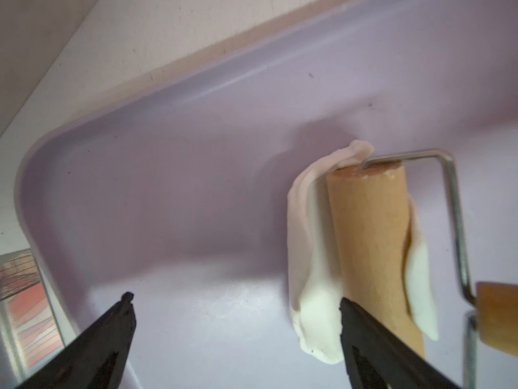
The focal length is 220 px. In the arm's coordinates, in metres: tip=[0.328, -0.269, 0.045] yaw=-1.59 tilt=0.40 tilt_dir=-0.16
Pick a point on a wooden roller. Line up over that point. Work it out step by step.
Wooden roller: pixel (369, 199)
Going straight down, the gripper lands at: (230, 280)
Error right in the image ≈ 0.057 m
Error up in the image ≈ 0.048 m
Image right, in the arm's axes = (cos(yaw), sin(yaw)) = (cos(-1.59), sin(-1.59)) = (-0.019, -1.000)
Image up, in the arm's axes = (-sin(yaw), cos(yaw)) = (1.000, -0.019)
Move = error right × image right + error up × image up = 0.057 × (-0.019, -1.000) + 0.048 × (1.000, -0.019) = (0.047, -0.058) m
Goal = tip + move = (0.328, -0.269) + (0.047, -0.058) = (0.375, -0.327) m
Distance to move = √(0.047² + (-0.058)²) = 0.075 m
Lined up already (within 0.02 m)? 0.075 ≥ 0.02, so no
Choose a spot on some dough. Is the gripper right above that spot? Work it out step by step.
Dough: pixel (315, 282)
Going straight down, the gripper lands at: (230, 280)
Error right in the image ≈ 0.047 m
Error up in the image ≈ 0.001 m
Image right, in the arm's axes = (cos(yaw), sin(yaw)) = (cos(-1.59), sin(-1.59)) = (-0.019, -1.000)
Image up, in the arm's axes = (-sin(yaw), cos(yaw)) = (1.000, -0.019)
Move = error right × image right + error up × image up = 0.047 × (-0.019, -1.000) + 0.001 × (1.000, -0.019) = (0.000, -0.047) m
Goal = tip + move = (0.328, -0.269) + (0.000, -0.047) = (0.328, -0.316) m
Distance to move = √(0.000² + (-0.047)²) = 0.047 m
Lined up (within 0.02 m)? 0.047 ≥ 0.02, so no
